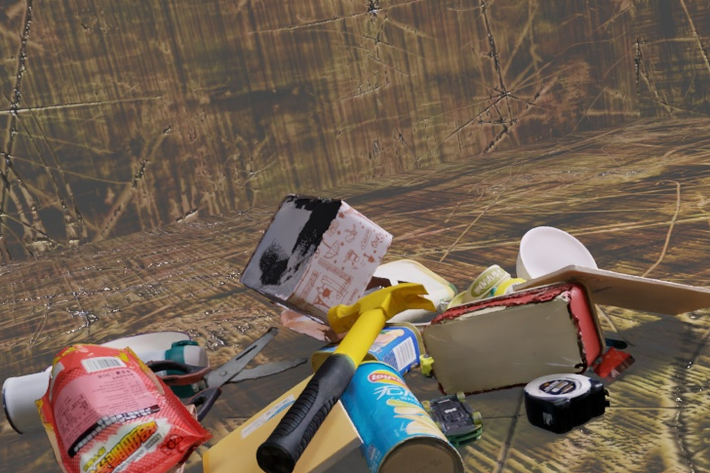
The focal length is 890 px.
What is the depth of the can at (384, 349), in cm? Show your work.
Opposite edges: (316, 351), (425, 355)
Physical size parallel to the image plane ≈ 12.2 cm
Apparent size = √((425 − 316)² + (355 − 351)²) = 109 px
Depth = focal length × physical size / apparent size = 890 × 12.2 / 109 = 99.6 cm
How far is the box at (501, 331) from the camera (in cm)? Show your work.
Opposite edges: (425, 350), (592, 312)
Physical size parallel to the image plane ≈ 17.0 cm
Apparent size = √((592 − 425)² + (350 − 312)²) = 171 px
Depth = focal length × physical size / apparent size = 890 × 17.0 / 171 = 88.5 cm
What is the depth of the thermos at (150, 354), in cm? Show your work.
Opposite edges: (1, 403), (208, 356)
Physical size parallel to the image plane ≈ 24.9 cm
Apparent size = √((208 − 1)² + (403 − 356)²) = 212 px
Depth = focal length × physical size / apparent size = 890 × 24.9 / 212 = 104.5 cm
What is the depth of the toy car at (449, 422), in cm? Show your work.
Opposite edges: (441, 397), (474, 440)
Physical size parallel to the image plane ≈ 4.9 cm
Apparent size = √((474 − 441)² + (440 − 397)²) = 54 px
Depth = focal length × physical size / apparent size = 890 × 4.9 / 54 = 80.8 cm
